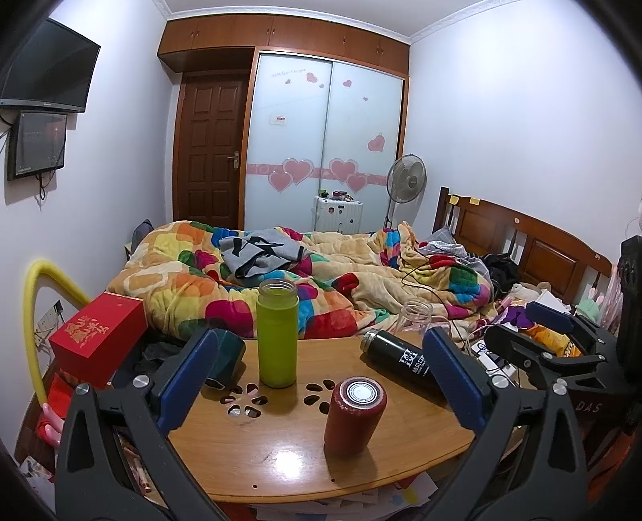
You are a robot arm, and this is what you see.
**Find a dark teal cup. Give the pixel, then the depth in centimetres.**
column 227, row 355, 35.8 centimeters

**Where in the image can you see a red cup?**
column 355, row 417

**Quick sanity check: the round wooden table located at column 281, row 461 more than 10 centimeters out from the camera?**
Yes.

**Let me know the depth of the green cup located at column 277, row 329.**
The camera is 33.4 centimeters from the green cup located at column 277, row 329.

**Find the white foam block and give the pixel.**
I can't spot any white foam block.

